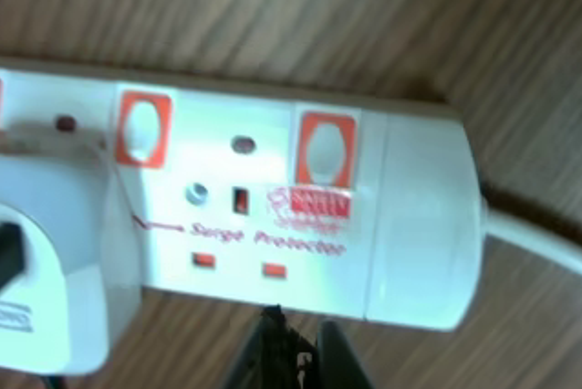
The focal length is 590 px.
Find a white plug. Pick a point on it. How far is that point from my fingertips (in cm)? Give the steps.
Where the fingertips would meet: pixel (311, 350), depth ≈ 9.5 cm
White plug: pixel (31, 179), depth ≈ 15.2 cm
Ahead = object depth − fingertip depth = 15.2 − 9.5 = 5.7 cm
Right of the fingertips ≈ -7.2 cm
Down from the fingertips ≈ -2.3 cm
Total distance = √(ahead² + right² + down²) = √(5.7² + (-7.2)² + (-2.3)²) = 9.5 cm
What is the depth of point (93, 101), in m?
0.17
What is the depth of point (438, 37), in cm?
17.7
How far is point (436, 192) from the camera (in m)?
0.16
